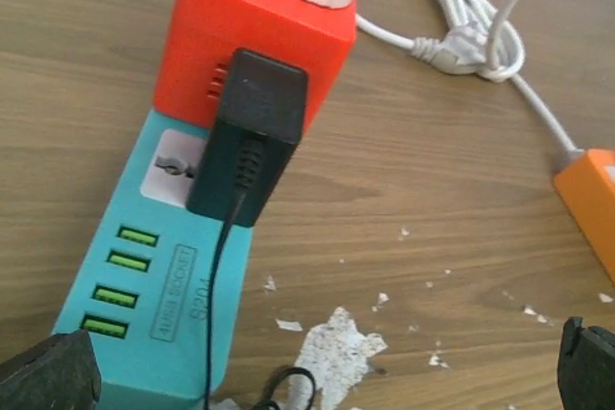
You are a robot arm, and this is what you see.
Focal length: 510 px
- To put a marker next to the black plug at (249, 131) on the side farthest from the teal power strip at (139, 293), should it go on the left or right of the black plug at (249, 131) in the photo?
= right
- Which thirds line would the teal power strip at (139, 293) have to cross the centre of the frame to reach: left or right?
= right
